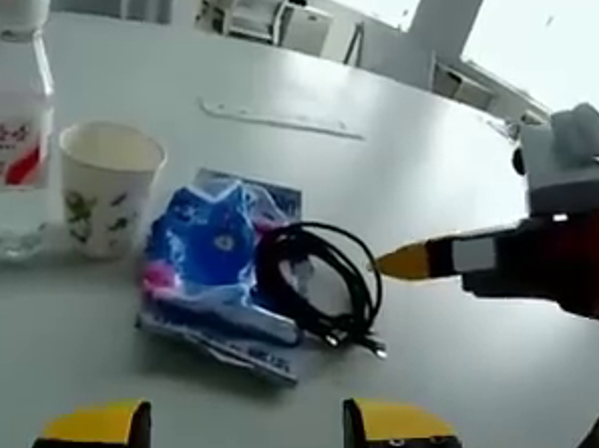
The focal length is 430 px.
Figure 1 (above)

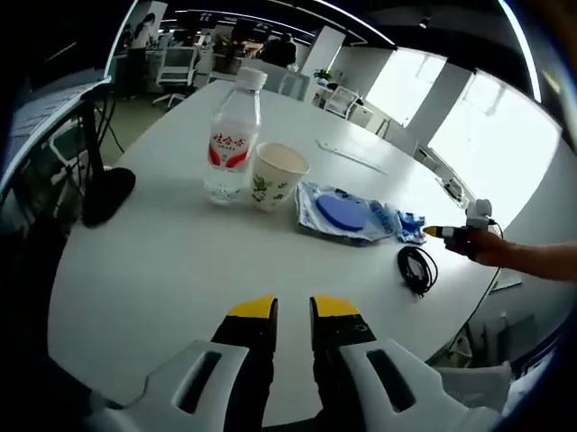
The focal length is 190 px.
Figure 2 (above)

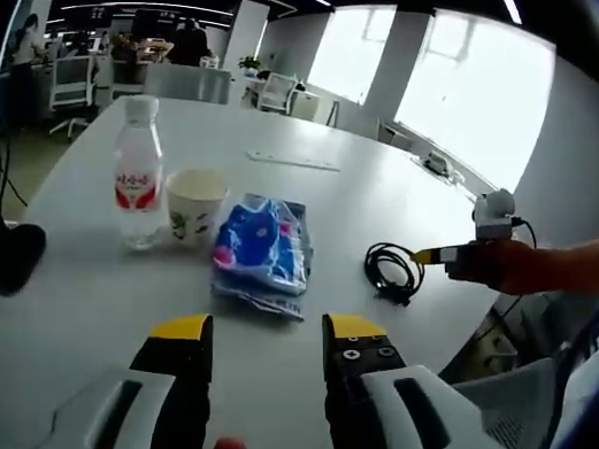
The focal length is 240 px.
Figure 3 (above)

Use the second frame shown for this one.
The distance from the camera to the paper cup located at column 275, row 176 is 0.223 meters.
